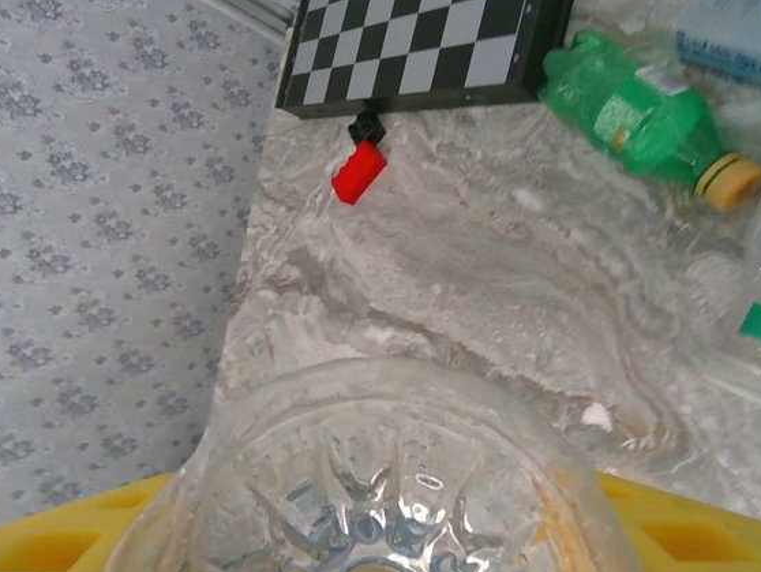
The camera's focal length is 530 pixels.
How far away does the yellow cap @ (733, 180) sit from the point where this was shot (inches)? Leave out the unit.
11.7
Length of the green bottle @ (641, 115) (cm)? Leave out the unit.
16.1
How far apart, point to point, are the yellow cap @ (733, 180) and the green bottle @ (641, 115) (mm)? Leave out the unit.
65
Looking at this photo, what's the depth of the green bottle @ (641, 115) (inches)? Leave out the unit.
12.7
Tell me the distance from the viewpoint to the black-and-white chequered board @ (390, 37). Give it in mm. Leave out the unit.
532
